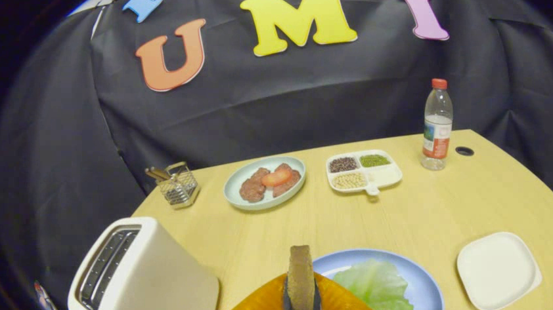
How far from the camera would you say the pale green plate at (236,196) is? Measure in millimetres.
479 mm.

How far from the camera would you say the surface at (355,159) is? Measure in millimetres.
515 mm.

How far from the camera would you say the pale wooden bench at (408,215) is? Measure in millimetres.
301 mm.

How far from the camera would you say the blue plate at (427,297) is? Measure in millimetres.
137 mm.

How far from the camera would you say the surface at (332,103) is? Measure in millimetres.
693 mm.

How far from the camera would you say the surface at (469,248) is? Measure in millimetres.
174 mm.

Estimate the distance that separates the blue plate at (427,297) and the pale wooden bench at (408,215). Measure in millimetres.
187 mm.

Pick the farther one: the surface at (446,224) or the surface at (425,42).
The surface at (425,42).

